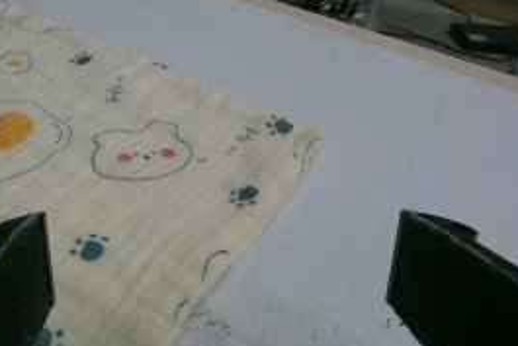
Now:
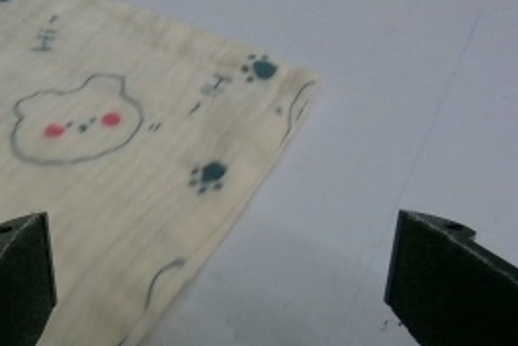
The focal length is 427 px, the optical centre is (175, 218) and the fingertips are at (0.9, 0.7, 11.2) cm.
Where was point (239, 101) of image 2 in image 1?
[265, 147]
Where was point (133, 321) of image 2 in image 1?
[194, 287]
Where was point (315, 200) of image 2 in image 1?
[324, 218]
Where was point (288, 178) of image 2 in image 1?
[304, 202]
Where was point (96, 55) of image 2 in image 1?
[155, 107]
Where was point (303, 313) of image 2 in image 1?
[317, 294]
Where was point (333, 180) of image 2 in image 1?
[337, 206]
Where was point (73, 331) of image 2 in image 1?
[148, 292]
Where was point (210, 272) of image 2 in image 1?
[246, 262]
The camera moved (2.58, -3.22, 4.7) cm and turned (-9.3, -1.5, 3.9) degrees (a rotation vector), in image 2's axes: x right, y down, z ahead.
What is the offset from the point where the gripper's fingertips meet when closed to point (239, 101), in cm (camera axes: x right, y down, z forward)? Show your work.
In image 1: (265, 147)
Lens distortion: small
With the camera's turn undone = (265, 147) rotated by (9.3, 1.5, -3.9) degrees = (273, 66)
Shift in y = 66 - 101 = -35 px
Pixels from centre = 66 - 218 = -152 px
Depth = (focal length * move down - pixels from centre * move ahead) / shift = (427 * (-3.22) - (-152) * 4.7) / (-35) = (-1374.94 - (-714.4)) / (-35) = -660.54 / (-35) = 18.9 cm
Right of the camera = (x - centre x) * depth / focal length = (239 - 175) * 18.9 / 427 = 2.8 cm
Down from the camera = (y - centre y) * depth / focal length = (101 - 218) * 18.9 / 427 = -5.2 cm
From the fingertips = (right, down, depth) - fingertips = (2.8, -5.2, 18.9) - (0.9, 0.7, 11.2) = (1.9, -5.9, 7.7) cm
If I closed now, would that point be between the fingertips? no
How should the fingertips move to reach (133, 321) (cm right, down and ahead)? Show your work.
In image 1: (194, 287)
Lens distortion: small
With the camera's turn undone = (194, 287) rotated by (9.3, 1.5, -3.9) degrees = (207, 215)
Shift in y = 215 - 321 = -106 px
Pixels from centre = 215 - 218 = -3 px
Depth = (focal length * move down - pixels from centre * move ahead) / shift = (427 * (-3.22) - (-3) * 4.7) / (-106) = (-1374.94 - (-14.1)) / (-106) = -1360.84 / (-106) = 12.8 cm
Right of the camera = (x - centre x) * depth / focal length = (133 - 175) * 12.8 / 427 = -1.3 cm
Down from the camera = (y - centre y) * depth / focal length = (321 - 218) * 12.8 / 427 = 3.1 cm
From the fingertips = (right, down, depth) - fingertips = (-1.3, 3.1, 12.8) - (0.9, 0.7, 11.2) = (-2.2, 2.4, 1.6) cm
If I closed now, would that point be between the fingertips? no
